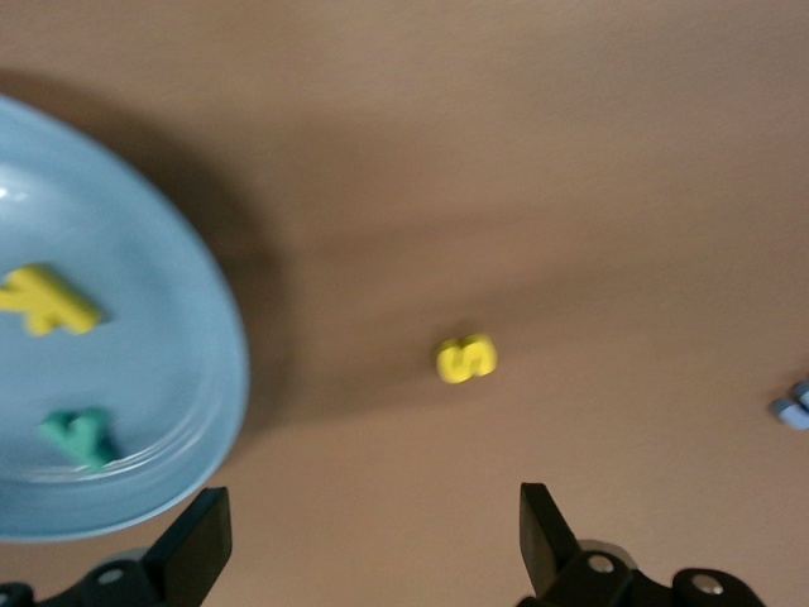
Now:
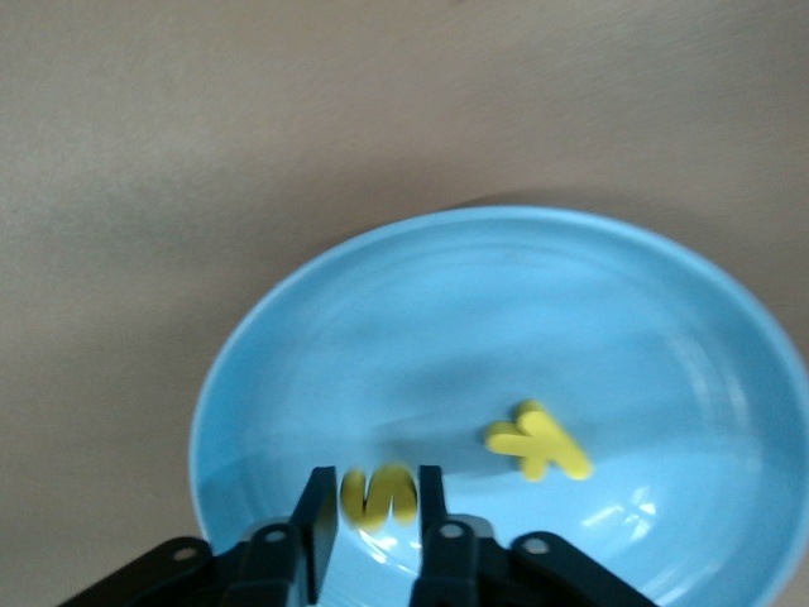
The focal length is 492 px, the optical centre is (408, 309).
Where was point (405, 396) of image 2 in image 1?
out of view
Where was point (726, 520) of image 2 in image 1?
[211, 365]
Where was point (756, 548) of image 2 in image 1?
[226, 384]
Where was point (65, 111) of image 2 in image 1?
out of view
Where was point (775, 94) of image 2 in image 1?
[150, 0]
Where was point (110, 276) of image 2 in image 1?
out of view
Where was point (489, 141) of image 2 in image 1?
out of view
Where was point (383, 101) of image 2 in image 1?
out of view
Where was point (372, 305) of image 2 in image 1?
out of view
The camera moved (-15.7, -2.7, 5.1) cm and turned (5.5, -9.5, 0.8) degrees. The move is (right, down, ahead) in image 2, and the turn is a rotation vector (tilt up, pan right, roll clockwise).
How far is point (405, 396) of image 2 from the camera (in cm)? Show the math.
Same point in image 1: out of view, so can't triangulate
Depth by eye: about 16.3 cm
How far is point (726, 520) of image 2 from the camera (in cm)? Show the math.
Same point in image 1: (211, 365)
Lens distortion: small
With the camera's turn undone = (211, 365) rotated by (-5.5, 9.5, -0.8) degrees = (299, 412)
Disparity in x = 299 - 726 = -427 px
Pixels from centre = 299 - 408 = -109 px
Depth = (focal length * move right - pixels from centre * move ahead) / disparity = (492 * (-15.7) - (-109) * 5.1) / (-427) = (-7724.4 - (-555.9)) / (-427) = -7168.5 / (-427) = 16.8 cm
